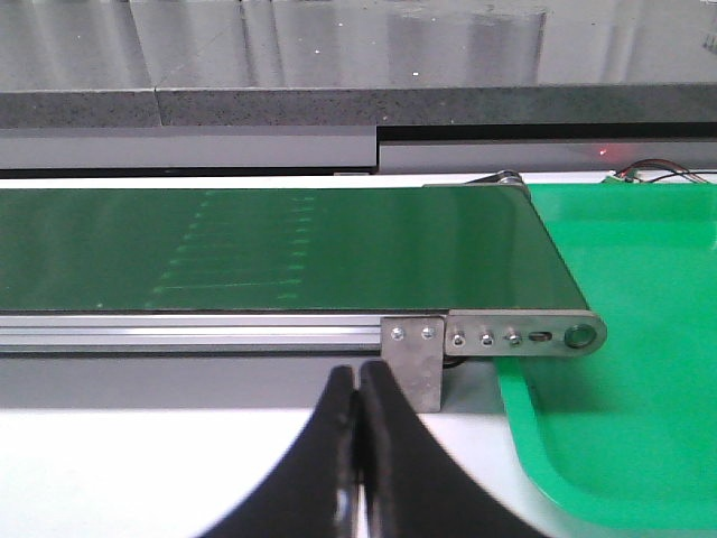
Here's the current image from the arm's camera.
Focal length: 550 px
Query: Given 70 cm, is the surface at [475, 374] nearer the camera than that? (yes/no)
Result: Yes.
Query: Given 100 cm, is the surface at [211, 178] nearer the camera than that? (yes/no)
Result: Yes.
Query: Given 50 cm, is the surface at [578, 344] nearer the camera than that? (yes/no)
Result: Yes.
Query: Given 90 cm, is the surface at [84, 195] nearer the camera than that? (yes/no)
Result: Yes.
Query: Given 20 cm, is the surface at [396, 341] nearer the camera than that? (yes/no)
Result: No.
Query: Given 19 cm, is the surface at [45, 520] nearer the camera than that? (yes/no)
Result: No.
